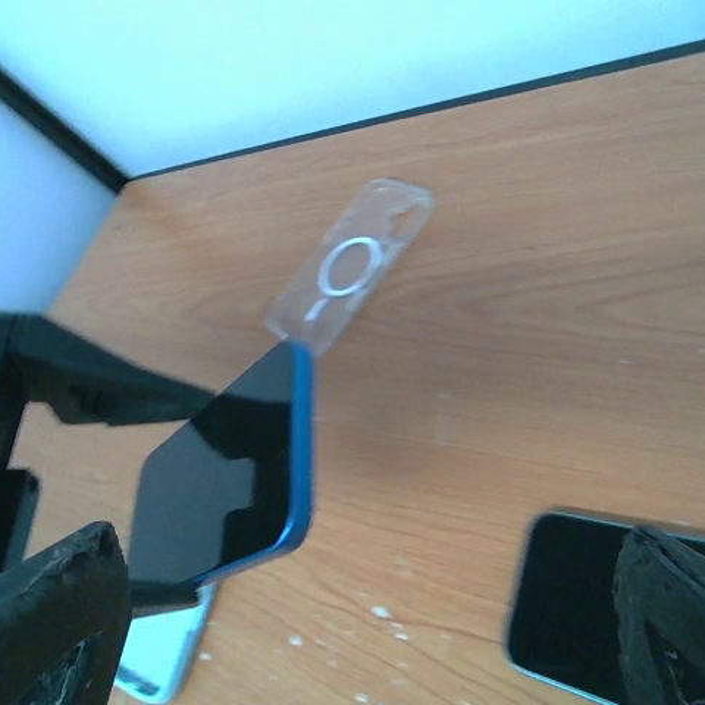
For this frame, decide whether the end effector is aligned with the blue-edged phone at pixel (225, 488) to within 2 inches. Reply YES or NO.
NO.
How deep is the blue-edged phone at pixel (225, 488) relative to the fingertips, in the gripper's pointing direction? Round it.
3 inches.
